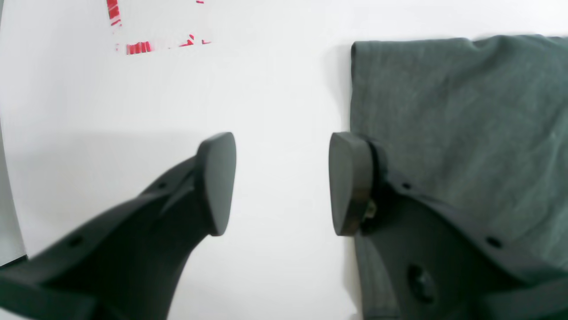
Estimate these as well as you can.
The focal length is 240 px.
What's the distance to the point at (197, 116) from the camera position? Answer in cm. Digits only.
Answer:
21.1
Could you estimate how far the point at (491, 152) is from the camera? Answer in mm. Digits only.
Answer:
182
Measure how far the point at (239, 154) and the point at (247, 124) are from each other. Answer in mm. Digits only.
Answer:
27
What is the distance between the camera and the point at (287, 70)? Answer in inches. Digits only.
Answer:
7.8
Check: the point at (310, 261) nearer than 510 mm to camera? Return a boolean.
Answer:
true
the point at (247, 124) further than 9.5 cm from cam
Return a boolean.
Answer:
true
